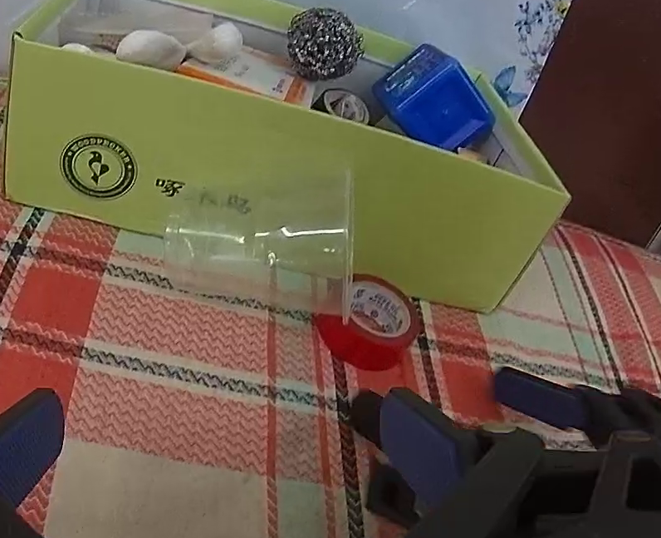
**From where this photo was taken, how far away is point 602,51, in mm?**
~426 mm

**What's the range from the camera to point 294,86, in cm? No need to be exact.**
~32 cm

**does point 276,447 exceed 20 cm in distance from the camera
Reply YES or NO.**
YES

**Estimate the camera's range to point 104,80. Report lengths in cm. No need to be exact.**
~24 cm

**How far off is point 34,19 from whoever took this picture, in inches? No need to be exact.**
~9 in

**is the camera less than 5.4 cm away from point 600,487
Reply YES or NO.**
NO

